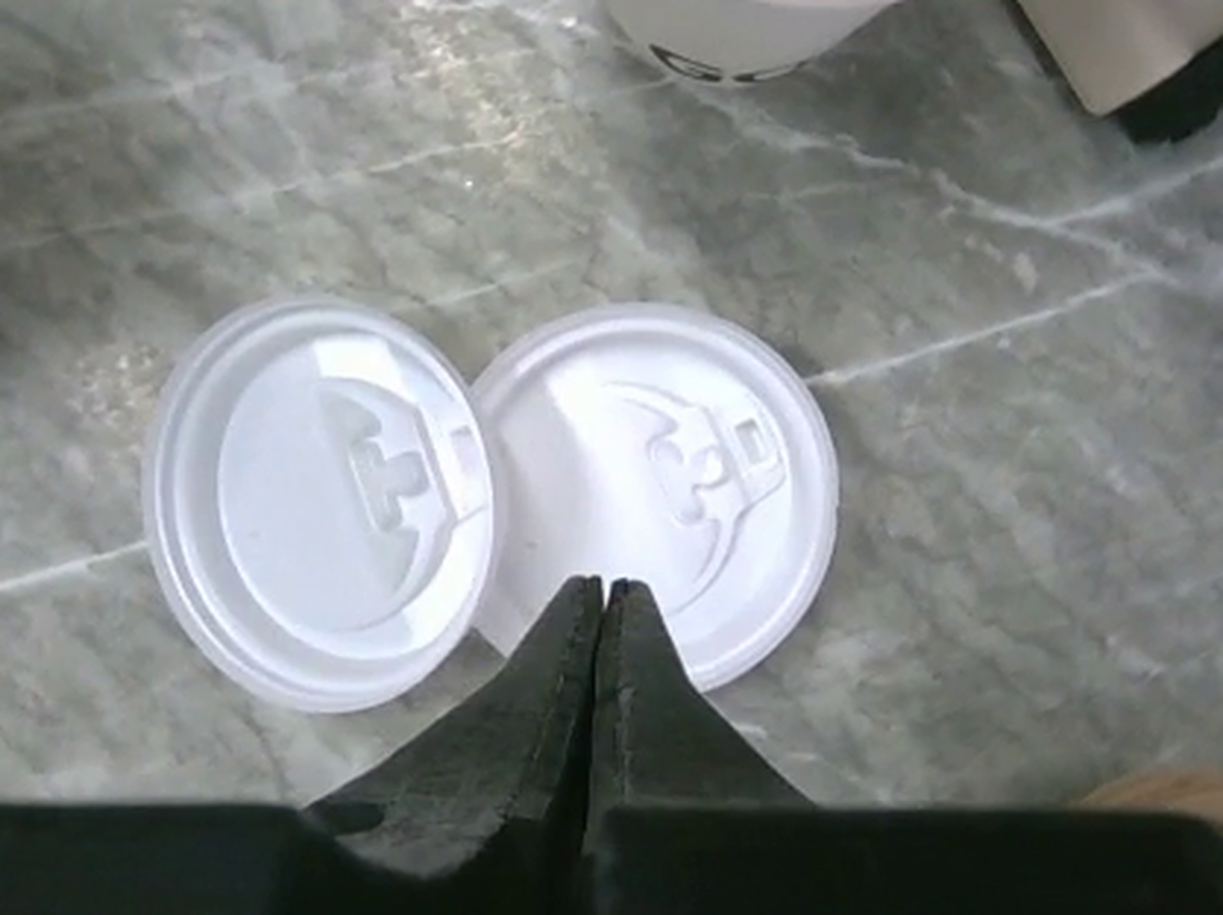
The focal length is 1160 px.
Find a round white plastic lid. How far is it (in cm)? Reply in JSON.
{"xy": [661, 444], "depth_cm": 27.0}
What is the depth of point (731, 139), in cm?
28.3
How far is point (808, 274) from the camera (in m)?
0.29
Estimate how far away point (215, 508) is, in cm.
28.1
